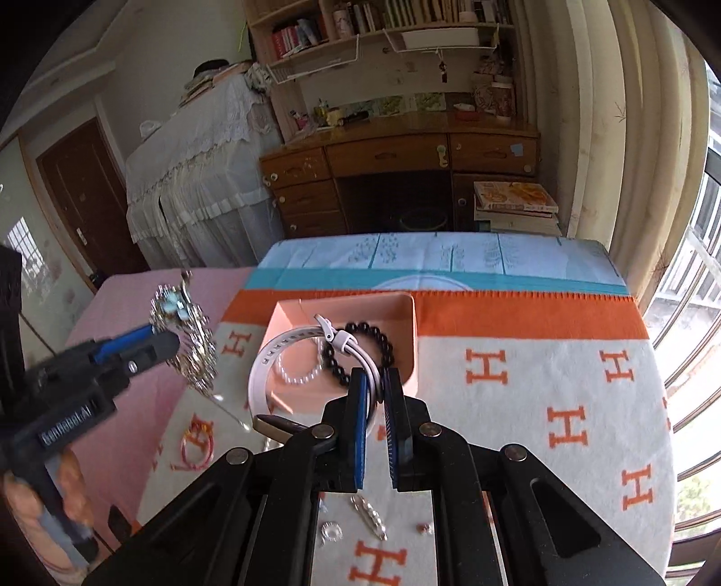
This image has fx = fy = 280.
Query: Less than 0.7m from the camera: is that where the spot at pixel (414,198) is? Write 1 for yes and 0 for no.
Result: 0
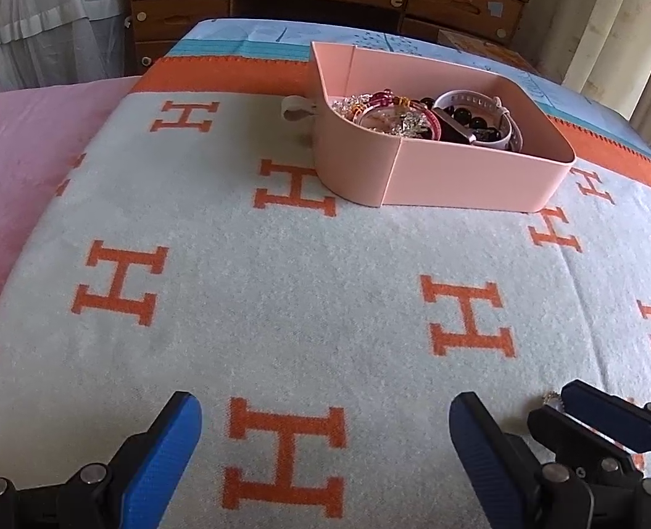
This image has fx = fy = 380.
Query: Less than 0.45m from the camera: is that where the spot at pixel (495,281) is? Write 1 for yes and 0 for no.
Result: 1
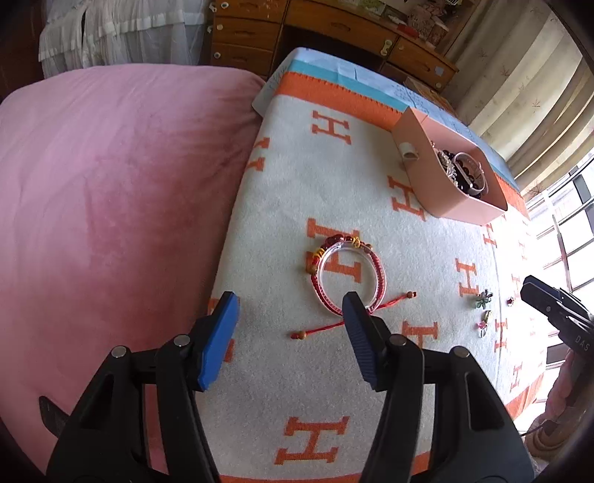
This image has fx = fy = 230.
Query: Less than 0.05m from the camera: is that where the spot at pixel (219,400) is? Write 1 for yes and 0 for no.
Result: 0
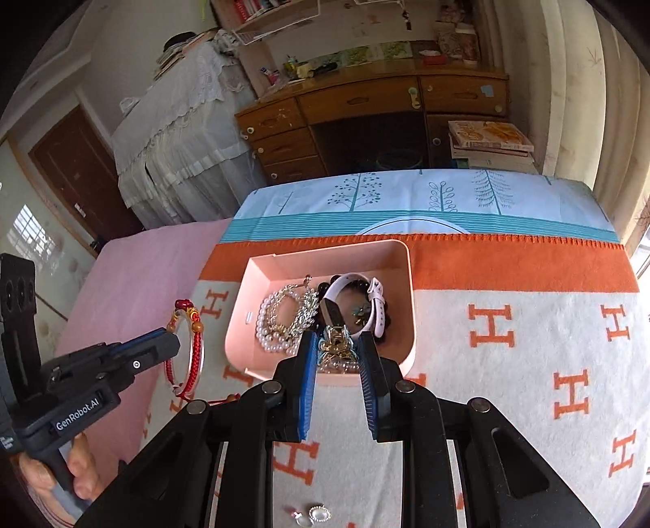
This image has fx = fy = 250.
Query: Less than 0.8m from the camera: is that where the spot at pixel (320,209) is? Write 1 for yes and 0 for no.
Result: 1
